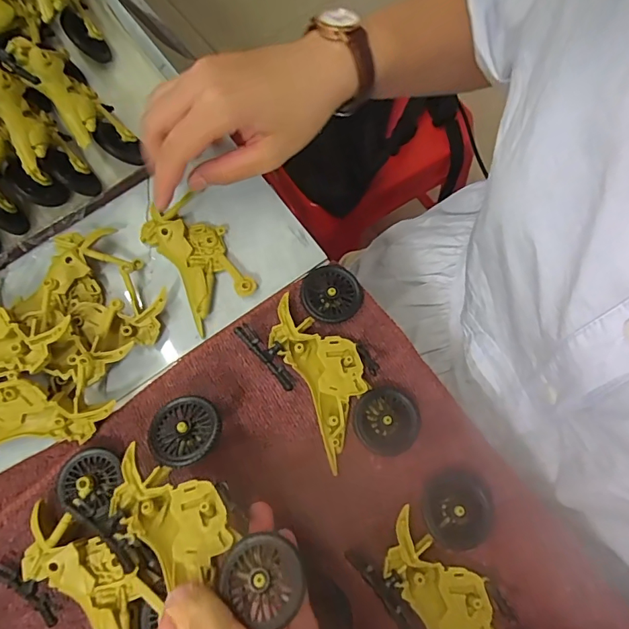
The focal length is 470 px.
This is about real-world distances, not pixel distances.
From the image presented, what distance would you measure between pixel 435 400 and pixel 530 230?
111 mm

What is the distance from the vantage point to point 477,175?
779 mm

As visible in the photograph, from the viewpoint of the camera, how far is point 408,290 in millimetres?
407

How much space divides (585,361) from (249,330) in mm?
176

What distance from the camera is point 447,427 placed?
273 millimetres

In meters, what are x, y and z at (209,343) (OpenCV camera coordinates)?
(-0.066, 0.018, 0.294)

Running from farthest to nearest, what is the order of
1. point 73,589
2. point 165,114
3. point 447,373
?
1. point 447,373
2. point 165,114
3. point 73,589

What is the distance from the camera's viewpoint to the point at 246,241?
0.326 meters

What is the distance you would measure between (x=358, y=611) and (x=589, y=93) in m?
0.267

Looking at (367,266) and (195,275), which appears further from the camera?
(367,266)

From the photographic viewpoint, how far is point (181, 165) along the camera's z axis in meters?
0.267

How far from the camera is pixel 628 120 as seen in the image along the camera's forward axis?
0.176 meters

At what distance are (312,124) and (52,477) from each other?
0.256 m

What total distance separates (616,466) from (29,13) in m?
0.474

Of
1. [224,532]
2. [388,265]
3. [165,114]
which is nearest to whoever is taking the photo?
[224,532]

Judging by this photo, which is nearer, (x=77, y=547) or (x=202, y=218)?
(x=77, y=547)

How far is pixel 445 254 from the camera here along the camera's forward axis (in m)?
0.398

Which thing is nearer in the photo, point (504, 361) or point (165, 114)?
point (165, 114)

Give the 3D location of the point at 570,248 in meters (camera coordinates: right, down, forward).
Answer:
(0.115, -0.030, 0.210)

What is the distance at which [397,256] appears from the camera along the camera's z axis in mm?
441

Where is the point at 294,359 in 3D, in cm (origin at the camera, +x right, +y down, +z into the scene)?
(-1.2, 2.7, 27.9)

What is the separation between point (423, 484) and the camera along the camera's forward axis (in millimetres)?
262

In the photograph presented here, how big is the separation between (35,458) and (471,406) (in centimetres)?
28.6
